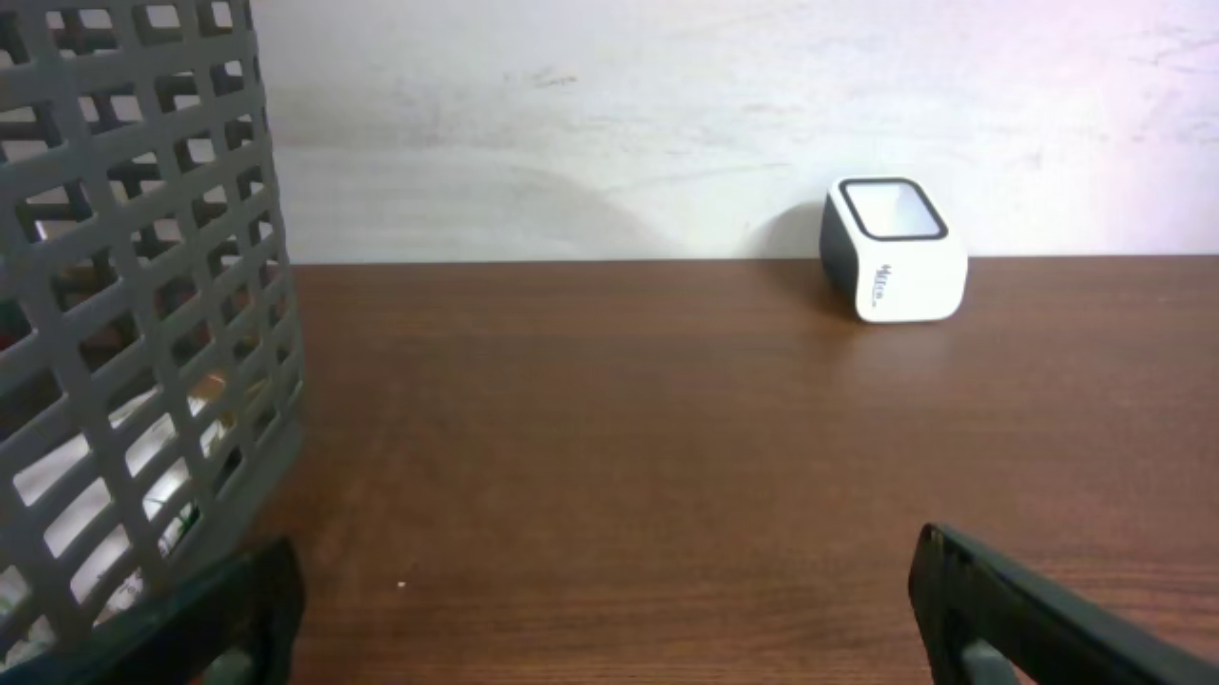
Would a 19 centimetres slot accommodate the small white thermostat widthwise? Return a boolean. -> True
